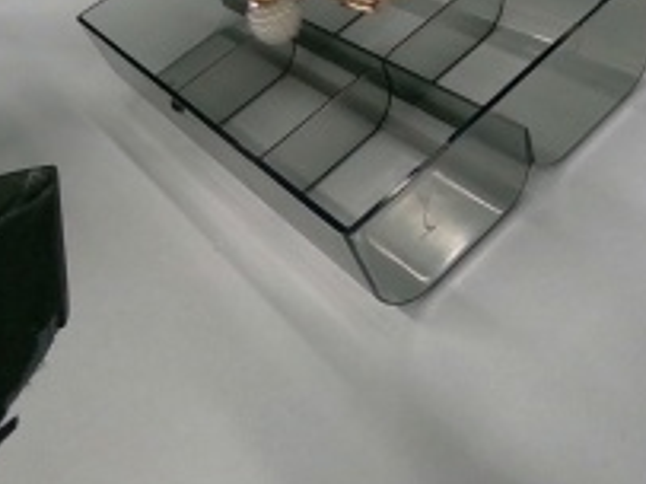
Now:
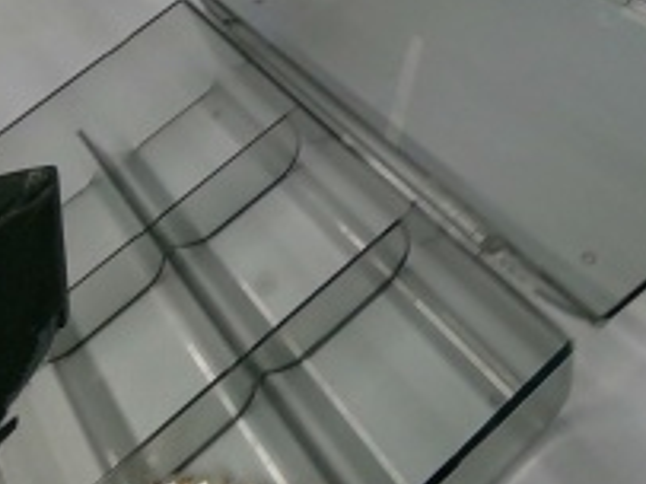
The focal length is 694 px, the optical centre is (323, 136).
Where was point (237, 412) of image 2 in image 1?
[373, 128]
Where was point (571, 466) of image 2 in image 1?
out of view
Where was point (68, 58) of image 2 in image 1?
out of view
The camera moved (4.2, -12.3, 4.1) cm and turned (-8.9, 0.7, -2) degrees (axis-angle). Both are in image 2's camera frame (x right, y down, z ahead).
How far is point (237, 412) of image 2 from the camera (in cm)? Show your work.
In image 1: (373, 128)
Lens distortion: small
Corrected for the turn = (373, 128) rotated by (8.9, -0.7, 2) degrees = (367, 21)
Disparity in y = 21 − 412 = -391 px
Pixels from centre = 21 − 136 = -115 px
Depth = (focal length × move down − pixels from centre × move ahead) / disparity = (694 × (-12.3) − (-115) × 4.1) / (-391) = (-8536.2 − (-471.5)) / (-391) = -8064.7 / (-391) = 20.6 cm
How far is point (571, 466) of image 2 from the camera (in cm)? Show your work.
In image 1: out of view, so can't triangulate
Depth ≈ 17.5 cm
